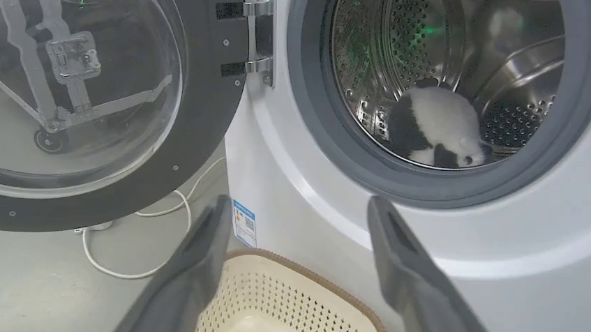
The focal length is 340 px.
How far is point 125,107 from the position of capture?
351 mm

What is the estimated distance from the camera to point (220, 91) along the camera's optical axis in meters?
0.470

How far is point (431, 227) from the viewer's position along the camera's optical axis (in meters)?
0.408

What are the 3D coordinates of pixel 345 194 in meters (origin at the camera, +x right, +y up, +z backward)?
(0.071, -0.042, -0.493)

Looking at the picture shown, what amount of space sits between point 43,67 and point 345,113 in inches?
14.79

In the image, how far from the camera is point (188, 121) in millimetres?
463

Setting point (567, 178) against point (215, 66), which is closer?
point (567, 178)

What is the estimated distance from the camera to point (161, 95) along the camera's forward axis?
36.0cm

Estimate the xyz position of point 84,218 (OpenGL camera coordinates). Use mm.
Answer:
(-291, -72, -457)

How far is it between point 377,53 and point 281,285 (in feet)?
1.701

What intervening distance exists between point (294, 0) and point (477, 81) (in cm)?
41.8

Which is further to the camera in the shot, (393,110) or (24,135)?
(393,110)

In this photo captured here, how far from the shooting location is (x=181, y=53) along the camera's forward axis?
14.21 inches

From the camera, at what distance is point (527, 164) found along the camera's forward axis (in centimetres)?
31.2

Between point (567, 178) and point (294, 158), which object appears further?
point (294, 158)

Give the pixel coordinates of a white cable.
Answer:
(144, 275)

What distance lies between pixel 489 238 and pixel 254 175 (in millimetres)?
376

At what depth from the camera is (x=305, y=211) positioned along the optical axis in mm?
543
